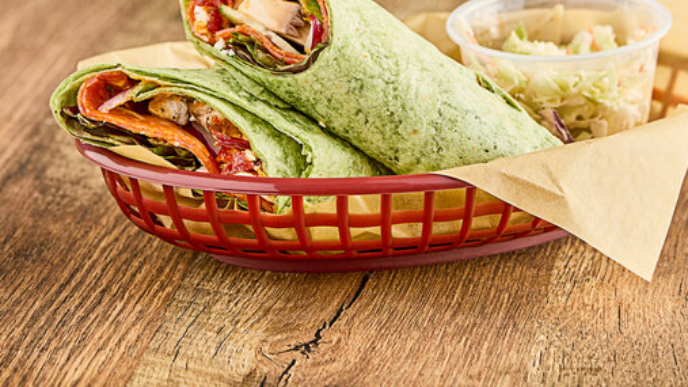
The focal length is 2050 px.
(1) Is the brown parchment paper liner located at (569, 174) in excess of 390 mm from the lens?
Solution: Yes
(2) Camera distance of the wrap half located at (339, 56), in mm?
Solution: 657
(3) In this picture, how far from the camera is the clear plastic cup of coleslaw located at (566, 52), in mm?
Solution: 751
